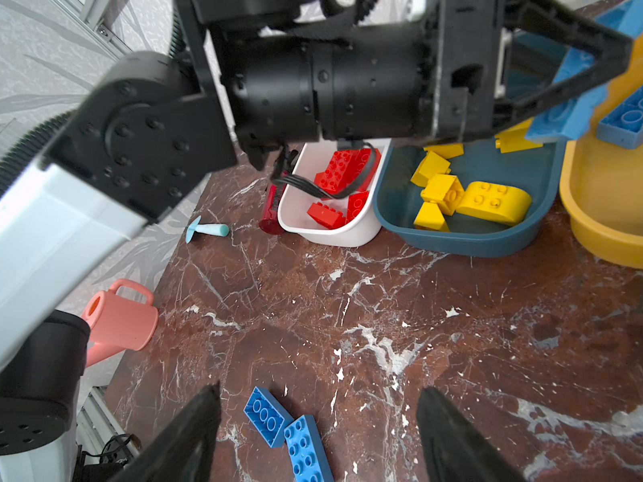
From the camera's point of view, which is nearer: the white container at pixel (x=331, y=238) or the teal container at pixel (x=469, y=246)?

the teal container

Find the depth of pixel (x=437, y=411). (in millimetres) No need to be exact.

78 mm

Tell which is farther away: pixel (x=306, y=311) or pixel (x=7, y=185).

pixel (x=306, y=311)

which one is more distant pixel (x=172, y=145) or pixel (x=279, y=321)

pixel (x=279, y=321)

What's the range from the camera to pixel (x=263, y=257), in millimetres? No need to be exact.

499 mm

